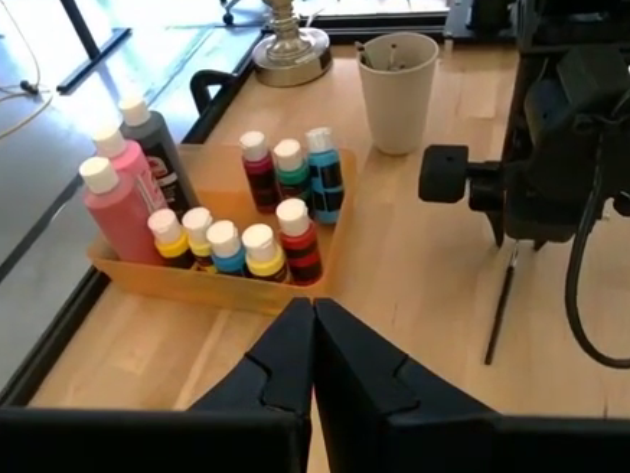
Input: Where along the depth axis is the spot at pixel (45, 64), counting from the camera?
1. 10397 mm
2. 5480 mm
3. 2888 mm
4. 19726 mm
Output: 3
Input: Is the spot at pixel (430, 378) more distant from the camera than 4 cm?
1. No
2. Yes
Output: 2
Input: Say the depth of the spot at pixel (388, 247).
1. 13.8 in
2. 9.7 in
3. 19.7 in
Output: 3
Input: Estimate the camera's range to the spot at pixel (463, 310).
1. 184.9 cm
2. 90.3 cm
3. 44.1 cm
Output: 3
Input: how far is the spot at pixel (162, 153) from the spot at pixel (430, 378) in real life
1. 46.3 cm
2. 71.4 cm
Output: 1
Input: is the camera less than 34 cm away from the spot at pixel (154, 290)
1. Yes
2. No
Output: 2
